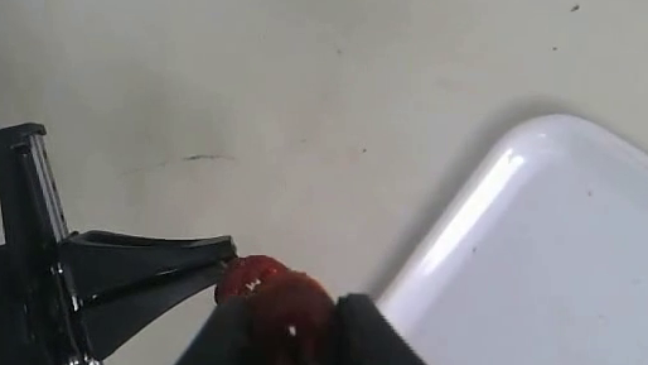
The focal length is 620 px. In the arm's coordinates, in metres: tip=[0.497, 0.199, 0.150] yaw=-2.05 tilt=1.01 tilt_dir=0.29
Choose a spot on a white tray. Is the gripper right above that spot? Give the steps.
White tray: pixel (542, 296)
Going straight down, the gripper lands at: (619, 359)
Offset right in the image ≈ -0.026 m
Offset up in the image ≈ 0.025 m
Image right, in the arm's axes = (cos(yaw), sin(yaw)) = (cos(-2.05), sin(-2.05)) = (-0.461, -0.887)
Image up, in the arm's axes = (-sin(yaw), cos(yaw)) = (0.887, -0.461)
Move = offset right × image right + offset up × image up = -0.026 × (-0.461, -0.887) + 0.025 × (0.887, -0.461) = (0.034, 0.012) m
Goal = tip + move = (0.497, 0.199) + (0.034, 0.012) = (0.531, 0.211) m
Distance to move = √(0.034² + 0.012²) = 0.036 m
Lined up (within 0.02 m)? 0.036 ≥ 0.02, so no
